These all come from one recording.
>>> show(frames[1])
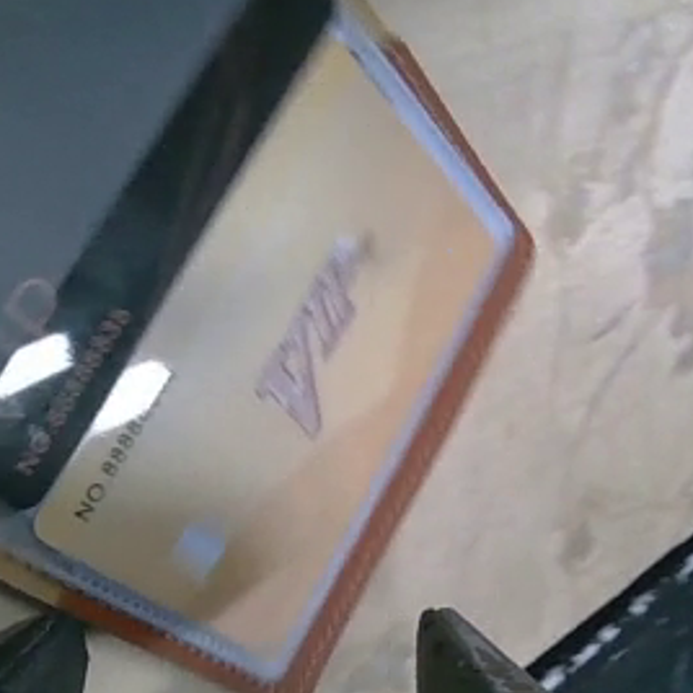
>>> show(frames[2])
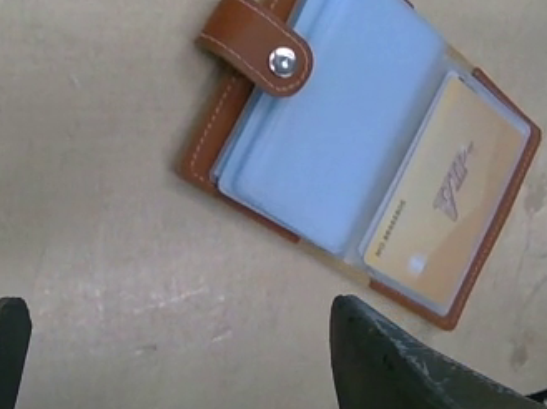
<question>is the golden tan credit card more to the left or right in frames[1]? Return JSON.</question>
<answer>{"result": "left"}</answer>
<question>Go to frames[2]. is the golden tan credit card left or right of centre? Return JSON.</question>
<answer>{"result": "right"}</answer>
